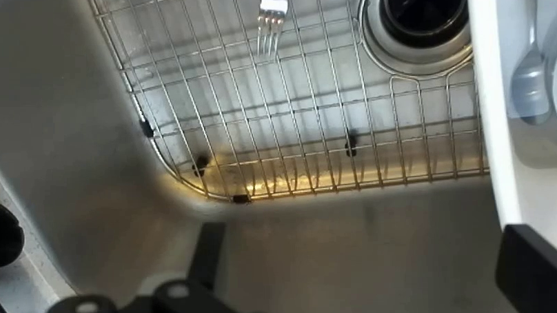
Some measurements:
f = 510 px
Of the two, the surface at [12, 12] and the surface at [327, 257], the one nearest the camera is the surface at [12, 12].
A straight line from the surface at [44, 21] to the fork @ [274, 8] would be twenty-two centimetres long.
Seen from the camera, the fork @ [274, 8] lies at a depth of fifty-one centimetres.
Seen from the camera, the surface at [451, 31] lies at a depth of fifty centimetres.
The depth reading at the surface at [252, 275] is fifty-three centimetres.
